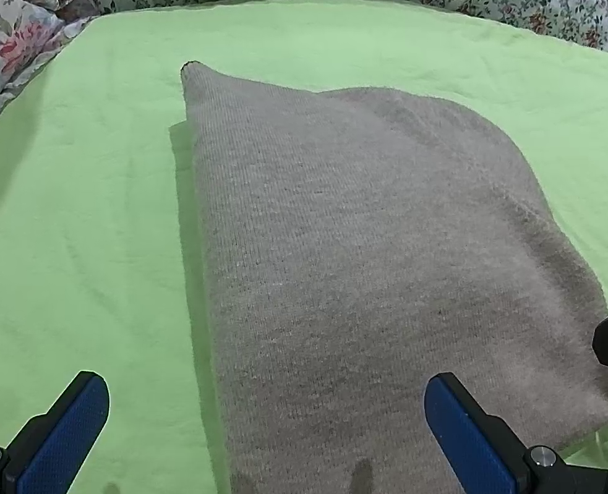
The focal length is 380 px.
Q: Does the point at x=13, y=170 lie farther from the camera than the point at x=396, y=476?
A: yes
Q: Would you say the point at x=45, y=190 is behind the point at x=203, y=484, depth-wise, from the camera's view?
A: yes
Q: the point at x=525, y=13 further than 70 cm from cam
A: no
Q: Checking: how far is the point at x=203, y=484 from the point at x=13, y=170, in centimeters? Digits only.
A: 33.6
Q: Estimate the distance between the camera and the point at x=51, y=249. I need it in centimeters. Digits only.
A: 24.9
